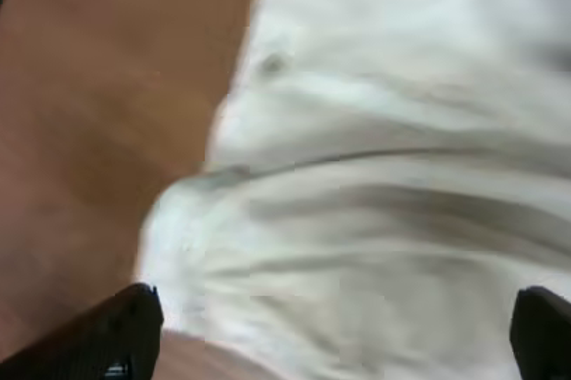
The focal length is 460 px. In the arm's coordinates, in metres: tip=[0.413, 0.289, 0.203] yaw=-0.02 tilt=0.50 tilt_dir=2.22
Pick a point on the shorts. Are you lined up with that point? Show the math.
Shorts: pixel (452, 174)
Where the gripper would land: (440, 185)
Offset right in the picture ~ 0.007 m
Offset up in the picture ~ 0.007 m
Picture right, in the arm's axes = (cos(yaw), sin(yaw)) = (cos(-0.02), sin(-0.02)) = (1.000, -0.020)
Picture up, in the arm's axes = (-sin(yaw), cos(yaw)) = (0.020, 1.000)
Move = offset right * picture right + offset up * picture up = 0.007 * (1.000, -0.020) + 0.007 * (0.020, 1.000) = (0.007, 0.007) m
New position = tip + move = (0.413, 0.289) + (0.007, 0.007) = (0.420, 0.296) m
Distance to move = sqrt(0.007**2 + 0.007**2) = 0.010 m
Lined up (within 0.02 m)? 0.010 < 0.02, so yes
